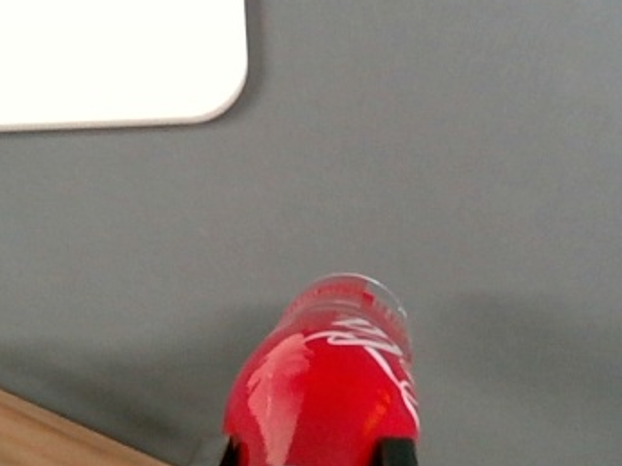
(1) Find the distance between pixel <174, 103> and the camera. I need it in m. Number only.
Solution: 0.404
(2) So how far is pixel <273, 275> from pixel <73, 145> (m)? Number only.
Solution: 0.142
(3) Guess how far pixel <268, 125> is from the lens. I need it in m. Number only.
Solution: 0.406
(4) Please determine how far apart pixel <268, 125> and pixel <273, 192> are. I need it in m. Number only.
Solution: 0.039
(5) Camera-to-pixel <273, 192> range (m)? Number only.
Solution: 0.411
